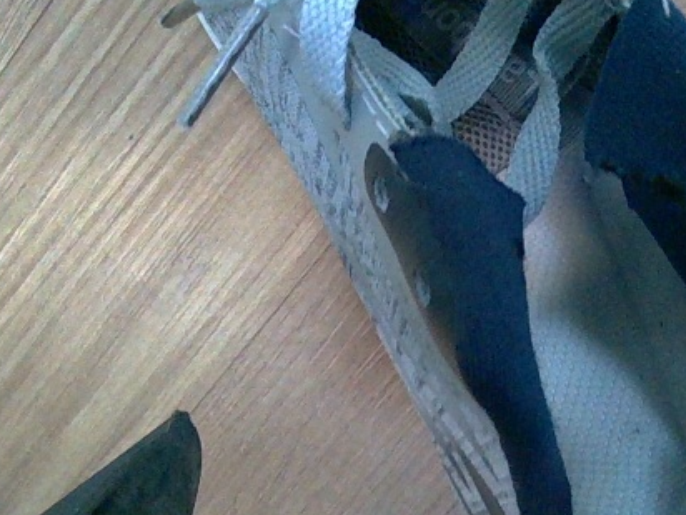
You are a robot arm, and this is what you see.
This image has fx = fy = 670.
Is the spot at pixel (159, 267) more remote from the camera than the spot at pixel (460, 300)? Yes
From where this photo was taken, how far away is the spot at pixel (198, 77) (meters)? 0.185 m
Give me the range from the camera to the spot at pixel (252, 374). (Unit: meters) 0.191 m
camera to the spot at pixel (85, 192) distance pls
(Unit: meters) 0.192 m
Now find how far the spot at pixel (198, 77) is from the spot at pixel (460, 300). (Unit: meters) 0.127 m
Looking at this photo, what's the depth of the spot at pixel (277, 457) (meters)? 0.192 m
